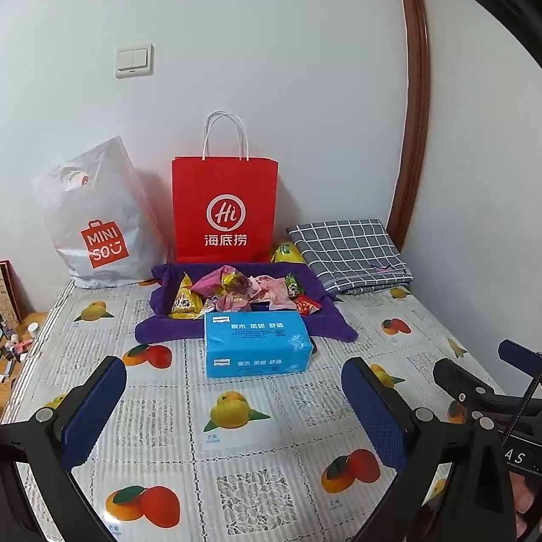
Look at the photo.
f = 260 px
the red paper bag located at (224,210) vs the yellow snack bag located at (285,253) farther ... yellow snack bag
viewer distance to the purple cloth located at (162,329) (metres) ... 0.421
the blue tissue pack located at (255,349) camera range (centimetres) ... 35.2
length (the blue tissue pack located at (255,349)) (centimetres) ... 15.4
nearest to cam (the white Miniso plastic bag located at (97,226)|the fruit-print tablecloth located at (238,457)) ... fruit-print tablecloth
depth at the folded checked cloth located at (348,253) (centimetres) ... 66.4
